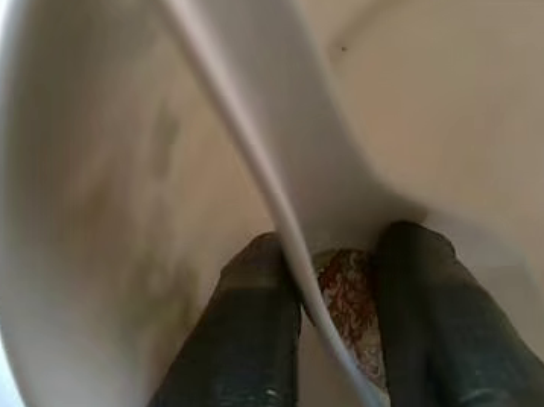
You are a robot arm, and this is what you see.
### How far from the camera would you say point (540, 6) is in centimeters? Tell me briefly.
Depth: 12.3 cm.

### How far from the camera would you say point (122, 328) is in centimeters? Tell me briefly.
Depth: 8.5 cm.

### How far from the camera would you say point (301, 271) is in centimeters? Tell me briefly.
Depth: 8.3 cm.

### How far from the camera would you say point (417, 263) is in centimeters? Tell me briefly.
Depth: 7.9 cm.

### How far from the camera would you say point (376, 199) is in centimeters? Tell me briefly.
Depth: 9.2 cm.

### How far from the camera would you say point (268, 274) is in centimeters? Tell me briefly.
Depth: 7.7 cm.

